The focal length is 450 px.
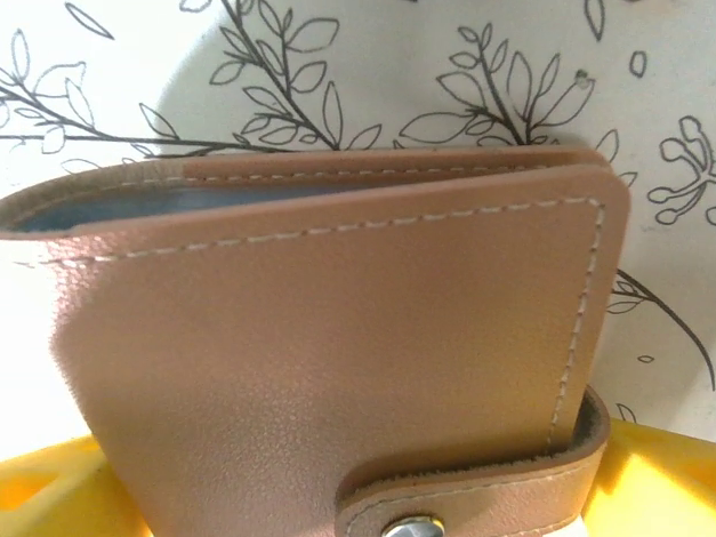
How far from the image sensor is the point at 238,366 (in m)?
0.05

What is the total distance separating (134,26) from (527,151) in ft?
0.17

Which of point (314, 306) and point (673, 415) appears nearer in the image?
point (314, 306)

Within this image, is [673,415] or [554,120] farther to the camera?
[673,415]

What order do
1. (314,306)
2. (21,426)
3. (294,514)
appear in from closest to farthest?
(314,306) < (294,514) < (21,426)

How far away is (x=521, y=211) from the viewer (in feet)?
0.15

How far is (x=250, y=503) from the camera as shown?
0.226ft

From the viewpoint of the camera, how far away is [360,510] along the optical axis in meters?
0.07

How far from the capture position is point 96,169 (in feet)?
0.20

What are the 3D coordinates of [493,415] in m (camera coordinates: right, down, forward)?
(0.019, 0.021, 0.062)

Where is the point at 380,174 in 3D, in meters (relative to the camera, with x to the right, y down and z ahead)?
(0.003, -0.013, 0.061)

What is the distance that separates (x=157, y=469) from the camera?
2.48 inches

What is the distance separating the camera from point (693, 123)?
2.36 inches

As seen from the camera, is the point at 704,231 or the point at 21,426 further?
the point at 21,426

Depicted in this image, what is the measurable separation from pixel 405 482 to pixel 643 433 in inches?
1.81

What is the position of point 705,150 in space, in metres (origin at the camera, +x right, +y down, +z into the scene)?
(0.049, -0.017, 0.062)

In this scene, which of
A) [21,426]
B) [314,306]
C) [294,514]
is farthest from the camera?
[21,426]

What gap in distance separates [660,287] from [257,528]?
0.256 feet

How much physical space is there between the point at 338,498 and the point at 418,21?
0.225 feet

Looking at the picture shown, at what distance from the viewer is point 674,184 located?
6.4 centimetres

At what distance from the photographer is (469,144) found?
2.43 inches

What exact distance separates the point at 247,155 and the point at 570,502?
0.07 m

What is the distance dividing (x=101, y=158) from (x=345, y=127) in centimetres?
3.5
